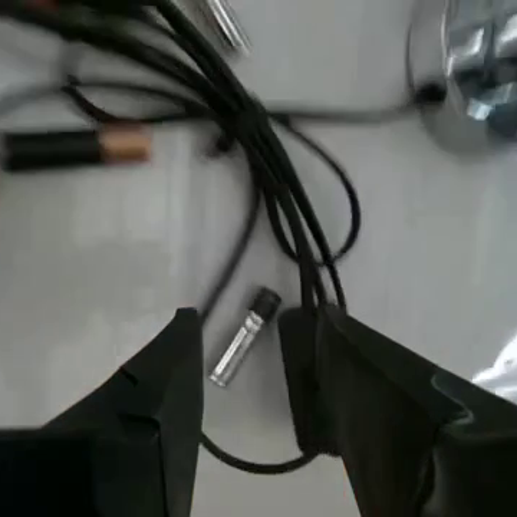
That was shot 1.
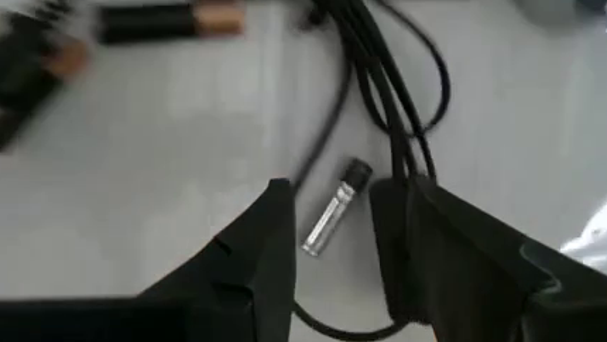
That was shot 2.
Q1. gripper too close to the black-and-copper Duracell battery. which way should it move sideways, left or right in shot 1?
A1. right

